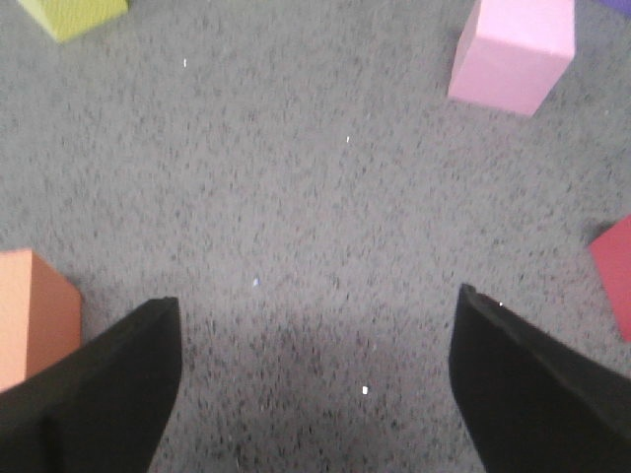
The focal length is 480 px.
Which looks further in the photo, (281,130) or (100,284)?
(281,130)

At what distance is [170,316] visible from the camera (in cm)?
10.5

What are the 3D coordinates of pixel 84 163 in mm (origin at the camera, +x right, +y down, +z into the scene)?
(-148, -33, 310)

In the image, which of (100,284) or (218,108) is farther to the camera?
(218,108)

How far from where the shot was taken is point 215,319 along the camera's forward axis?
267 mm

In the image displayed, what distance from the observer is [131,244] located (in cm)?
28.5

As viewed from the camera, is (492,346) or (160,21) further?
(160,21)

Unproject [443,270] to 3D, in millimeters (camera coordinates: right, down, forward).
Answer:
(76, 34, 290)

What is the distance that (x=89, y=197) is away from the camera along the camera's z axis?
299 millimetres

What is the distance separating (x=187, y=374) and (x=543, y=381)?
21.0 cm

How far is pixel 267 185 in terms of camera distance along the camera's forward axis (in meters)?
0.310

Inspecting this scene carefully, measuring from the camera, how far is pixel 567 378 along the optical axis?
0.244 feet

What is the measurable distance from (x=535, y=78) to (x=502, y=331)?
0.278m

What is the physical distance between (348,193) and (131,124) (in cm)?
15.3

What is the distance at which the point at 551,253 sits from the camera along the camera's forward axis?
29.9 centimetres

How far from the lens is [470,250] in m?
0.297

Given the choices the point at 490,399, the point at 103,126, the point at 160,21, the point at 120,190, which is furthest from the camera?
the point at 160,21

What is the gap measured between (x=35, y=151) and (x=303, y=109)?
177 millimetres

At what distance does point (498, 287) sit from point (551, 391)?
223 mm

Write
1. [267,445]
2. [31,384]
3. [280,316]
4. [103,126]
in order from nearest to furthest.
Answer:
[31,384], [267,445], [280,316], [103,126]

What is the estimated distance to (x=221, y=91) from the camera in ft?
1.134

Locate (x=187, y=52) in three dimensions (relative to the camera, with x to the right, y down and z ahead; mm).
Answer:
(-95, -120, 361)

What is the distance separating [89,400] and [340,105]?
297 millimetres
